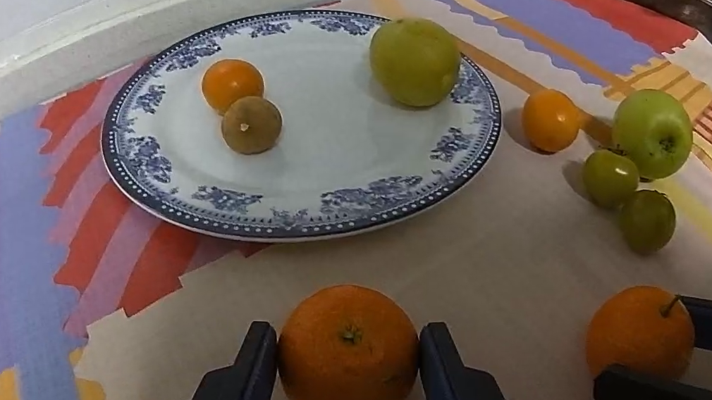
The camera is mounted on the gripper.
Of the brown kiwi and the yellow-green fruit at pixel (413, 55), the smaller one in real life is the brown kiwi.
Which way the yellow-green fruit at pixel (413, 55) moves to reach the brown kiwi, left or right in the image: left.
The position of the plate at pixel (358, 160), relative to the yellow-green fruit at pixel (413, 55) in the camera's left/right, up/down and forward/back directions, is 28 millimeters left, 55 millimeters down and 3 millimeters back.
Considering only the image's vertical axis, the way the yellow-green fruit at pixel (413, 55) lies from the brown kiwi is up.
